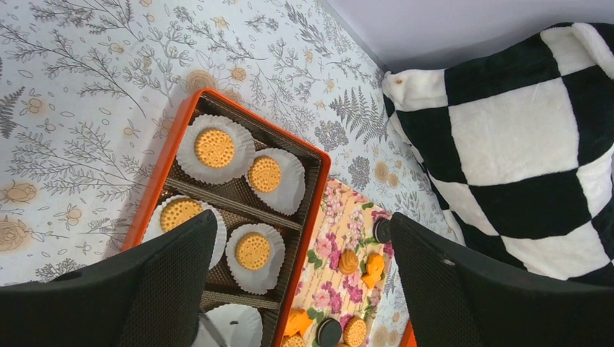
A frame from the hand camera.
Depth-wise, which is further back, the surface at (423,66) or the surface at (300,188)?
the surface at (423,66)
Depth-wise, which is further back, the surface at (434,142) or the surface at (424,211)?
the surface at (424,211)
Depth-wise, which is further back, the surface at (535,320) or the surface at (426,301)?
the surface at (426,301)
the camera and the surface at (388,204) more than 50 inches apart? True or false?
false
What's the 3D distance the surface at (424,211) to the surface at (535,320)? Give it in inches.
26.2 inches
